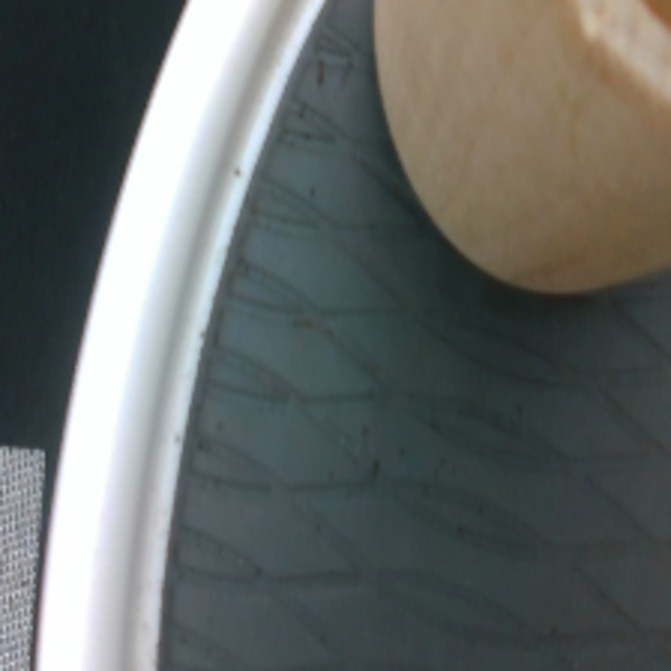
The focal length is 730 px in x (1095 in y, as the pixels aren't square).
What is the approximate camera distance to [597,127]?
0.207ft

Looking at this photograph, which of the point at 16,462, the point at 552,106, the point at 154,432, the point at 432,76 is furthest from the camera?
the point at 16,462

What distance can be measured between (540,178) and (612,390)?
0.191 ft

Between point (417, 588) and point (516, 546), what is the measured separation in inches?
0.68

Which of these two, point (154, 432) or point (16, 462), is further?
point (16, 462)

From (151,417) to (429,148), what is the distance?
51mm

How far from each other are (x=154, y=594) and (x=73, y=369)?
7.78 inches

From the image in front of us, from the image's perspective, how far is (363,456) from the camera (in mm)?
123

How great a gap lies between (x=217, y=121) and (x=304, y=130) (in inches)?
0.61

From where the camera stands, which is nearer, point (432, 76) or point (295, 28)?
point (432, 76)

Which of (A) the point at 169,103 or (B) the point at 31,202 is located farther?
(B) the point at 31,202

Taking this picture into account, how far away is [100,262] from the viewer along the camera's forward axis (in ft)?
0.985

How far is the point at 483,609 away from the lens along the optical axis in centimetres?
12.2

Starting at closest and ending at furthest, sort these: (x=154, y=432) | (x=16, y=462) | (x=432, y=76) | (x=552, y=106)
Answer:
1. (x=552, y=106)
2. (x=432, y=76)
3. (x=154, y=432)
4. (x=16, y=462)

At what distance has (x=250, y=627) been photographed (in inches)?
4.67

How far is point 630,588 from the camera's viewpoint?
0.124 metres

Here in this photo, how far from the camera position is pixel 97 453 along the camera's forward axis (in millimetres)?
110

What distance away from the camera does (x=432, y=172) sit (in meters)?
0.104

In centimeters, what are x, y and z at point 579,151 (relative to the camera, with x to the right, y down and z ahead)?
(2.1, -1.1, 6.8)

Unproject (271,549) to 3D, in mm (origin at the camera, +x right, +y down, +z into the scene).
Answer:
(-12, 23, 120)

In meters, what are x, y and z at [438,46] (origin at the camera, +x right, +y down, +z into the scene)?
(0.010, -0.021, 0.082)

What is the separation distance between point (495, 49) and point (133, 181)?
0.065 meters

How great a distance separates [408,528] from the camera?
0.122 meters
